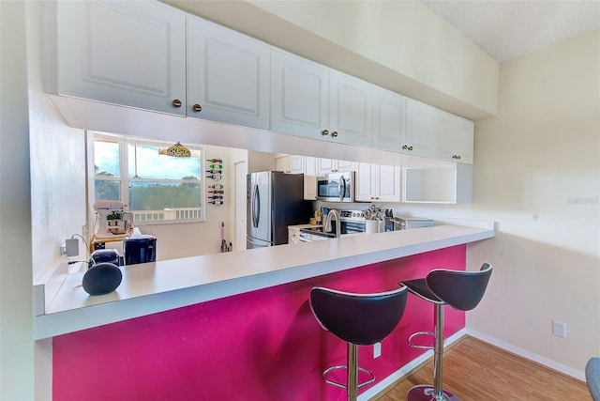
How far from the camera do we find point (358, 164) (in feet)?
11.3

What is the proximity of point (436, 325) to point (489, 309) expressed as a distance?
1.28 m

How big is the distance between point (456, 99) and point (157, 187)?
449cm

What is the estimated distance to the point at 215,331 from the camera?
1211mm

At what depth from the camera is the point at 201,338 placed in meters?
1.18

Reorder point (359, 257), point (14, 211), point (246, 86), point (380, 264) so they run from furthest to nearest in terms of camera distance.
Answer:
point (380, 264), point (359, 257), point (246, 86), point (14, 211)

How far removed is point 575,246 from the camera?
7.10ft

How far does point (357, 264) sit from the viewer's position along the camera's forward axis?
151 cm

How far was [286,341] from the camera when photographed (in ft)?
4.74

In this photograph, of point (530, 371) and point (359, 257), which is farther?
point (530, 371)

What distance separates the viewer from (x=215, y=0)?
3.52ft

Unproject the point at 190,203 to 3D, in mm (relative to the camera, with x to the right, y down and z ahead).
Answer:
(-2005, 52, 4859)

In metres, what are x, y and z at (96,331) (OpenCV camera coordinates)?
(-0.74, 0.47, 0.96)

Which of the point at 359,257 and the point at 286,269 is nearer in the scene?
the point at 286,269

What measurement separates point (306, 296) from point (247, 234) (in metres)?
3.09

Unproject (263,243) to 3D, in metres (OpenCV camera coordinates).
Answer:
(-0.56, 0.66, 4.07)

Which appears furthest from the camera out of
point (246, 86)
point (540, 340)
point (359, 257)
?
point (540, 340)

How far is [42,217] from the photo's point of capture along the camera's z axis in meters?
0.85

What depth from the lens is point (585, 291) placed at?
2125 mm

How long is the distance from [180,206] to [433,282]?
435 cm

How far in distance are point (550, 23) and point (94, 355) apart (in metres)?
3.37

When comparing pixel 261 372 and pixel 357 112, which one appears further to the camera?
pixel 357 112

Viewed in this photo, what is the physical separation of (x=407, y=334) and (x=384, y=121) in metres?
1.68
